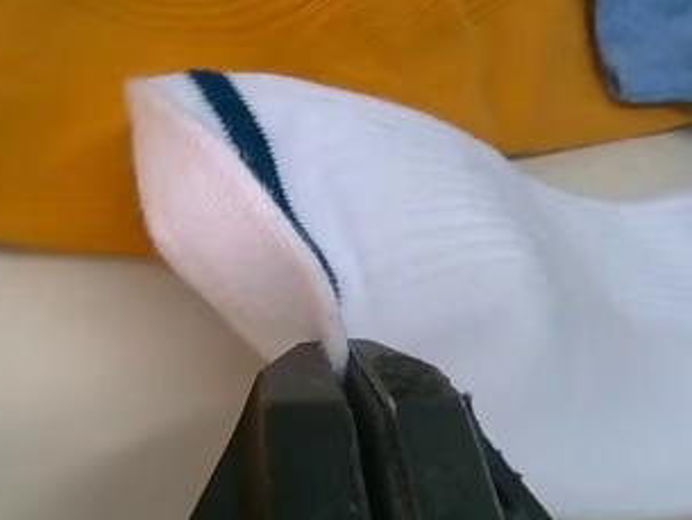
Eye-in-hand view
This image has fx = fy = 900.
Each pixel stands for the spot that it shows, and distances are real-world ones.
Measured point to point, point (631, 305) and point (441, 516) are 0.118 m apart.
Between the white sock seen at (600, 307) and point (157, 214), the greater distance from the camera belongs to the white sock seen at (600, 307).
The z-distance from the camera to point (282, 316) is 0.104 m.
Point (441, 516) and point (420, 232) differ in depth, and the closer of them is point (441, 516).
